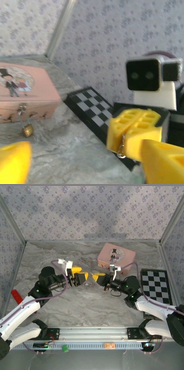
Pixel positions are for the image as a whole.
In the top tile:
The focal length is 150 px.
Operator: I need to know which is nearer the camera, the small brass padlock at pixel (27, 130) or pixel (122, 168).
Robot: The small brass padlock at pixel (27, 130) is nearer the lens.
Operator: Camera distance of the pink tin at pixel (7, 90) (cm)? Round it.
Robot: Depth: 38 centimetres.
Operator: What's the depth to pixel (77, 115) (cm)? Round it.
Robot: Approximately 58 centimetres.
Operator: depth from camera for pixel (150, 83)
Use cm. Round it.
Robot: Depth: 19 centimetres.
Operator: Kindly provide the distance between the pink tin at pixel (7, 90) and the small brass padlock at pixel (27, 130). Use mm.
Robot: I get 120 millimetres.
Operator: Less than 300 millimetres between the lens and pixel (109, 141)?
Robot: yes
